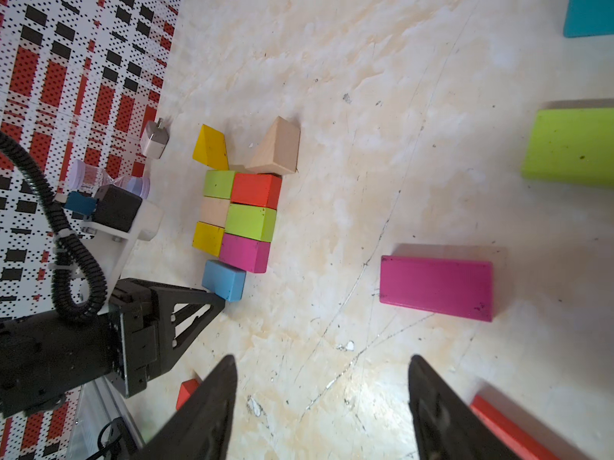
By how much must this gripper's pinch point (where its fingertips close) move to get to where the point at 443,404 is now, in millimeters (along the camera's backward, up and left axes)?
(17, -1, -37)

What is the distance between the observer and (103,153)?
1.708 ft

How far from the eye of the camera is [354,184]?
0.20 meters

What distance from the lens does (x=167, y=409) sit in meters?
0.34

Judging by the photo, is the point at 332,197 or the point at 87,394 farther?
the point at 87,394

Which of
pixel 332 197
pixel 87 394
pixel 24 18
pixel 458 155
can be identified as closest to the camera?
pixel 458 155

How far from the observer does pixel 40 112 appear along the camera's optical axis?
450 millimetres

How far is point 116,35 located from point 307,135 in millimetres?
520

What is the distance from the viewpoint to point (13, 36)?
1.360 ft

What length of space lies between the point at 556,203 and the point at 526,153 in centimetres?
2.9

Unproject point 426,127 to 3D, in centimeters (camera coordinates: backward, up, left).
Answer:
(-17.1, 6.5, -8.2)

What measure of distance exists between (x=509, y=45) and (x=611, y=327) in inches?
5.81

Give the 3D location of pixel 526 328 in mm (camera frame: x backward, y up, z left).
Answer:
(-127, -47, -112)

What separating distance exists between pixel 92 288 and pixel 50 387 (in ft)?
0.20

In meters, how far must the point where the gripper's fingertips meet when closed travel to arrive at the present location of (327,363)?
0.11

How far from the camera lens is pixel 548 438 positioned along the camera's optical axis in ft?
0.39

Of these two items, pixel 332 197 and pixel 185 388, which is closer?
pixel 332 197

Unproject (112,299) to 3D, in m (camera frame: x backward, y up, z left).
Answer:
(-0.212, -0.051, 0.153)

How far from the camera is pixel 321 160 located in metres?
0.23

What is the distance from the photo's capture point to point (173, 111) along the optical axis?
1.480 ft

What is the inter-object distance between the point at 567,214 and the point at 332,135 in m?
0.16

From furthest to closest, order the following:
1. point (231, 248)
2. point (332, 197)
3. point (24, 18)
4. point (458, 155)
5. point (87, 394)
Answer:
point (87, 394)
point (24, 18)
point (231, 248)
point (332, 197)
point (458, 155)

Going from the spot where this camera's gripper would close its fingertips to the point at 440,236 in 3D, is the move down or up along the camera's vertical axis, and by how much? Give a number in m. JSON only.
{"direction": "up", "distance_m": 0.046}

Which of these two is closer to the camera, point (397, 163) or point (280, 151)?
point (397, 163)

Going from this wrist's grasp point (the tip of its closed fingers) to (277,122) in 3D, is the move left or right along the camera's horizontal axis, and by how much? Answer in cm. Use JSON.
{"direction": "left", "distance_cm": 3.0}

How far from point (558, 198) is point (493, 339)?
7.6cm

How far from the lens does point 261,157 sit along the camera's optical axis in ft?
0.77
